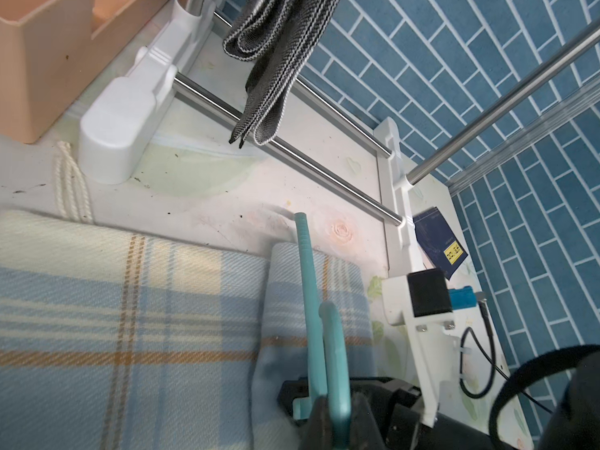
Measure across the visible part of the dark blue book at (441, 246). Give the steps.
Actual size ≈ 13.2 cm
Opposite edges: (420, 213), (456, 269)
Size in pixels = √((456 − 420)² + (269 − 213)²) = 67 px
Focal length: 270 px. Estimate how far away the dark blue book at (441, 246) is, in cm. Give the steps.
Distance from the camera = focal length × actual size ÷ size in pixels = 270 × 13.2 ÷ 67 = 53.2 cm
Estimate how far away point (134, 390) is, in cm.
16.6
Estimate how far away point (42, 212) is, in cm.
18.8
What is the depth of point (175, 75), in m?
0.26
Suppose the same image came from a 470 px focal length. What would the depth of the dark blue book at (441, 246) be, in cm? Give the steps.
Distance from the camera = focal length × actual size ÷ size in pixels = 470 × 13.2 ÷ 67 = 92.6 cm
